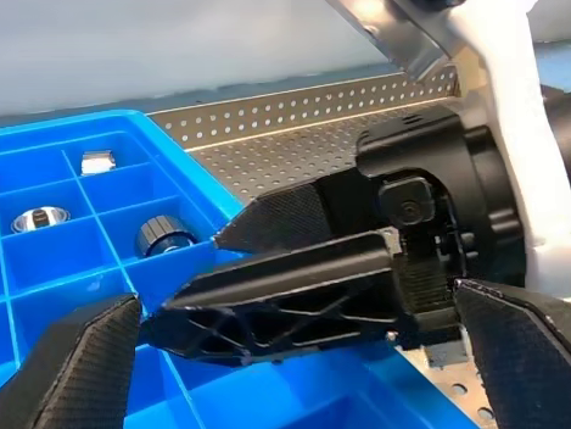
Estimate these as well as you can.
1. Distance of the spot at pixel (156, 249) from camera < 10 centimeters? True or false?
False
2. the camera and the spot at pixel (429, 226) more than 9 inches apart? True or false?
False
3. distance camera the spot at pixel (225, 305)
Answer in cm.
Looks like 11 centimeters.
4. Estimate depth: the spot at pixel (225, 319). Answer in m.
It's 0.12 meters away.
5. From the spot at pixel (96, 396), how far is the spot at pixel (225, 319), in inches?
Around 2 inches, point to point.
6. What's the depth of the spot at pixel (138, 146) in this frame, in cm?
I'd say 33 centimeters.
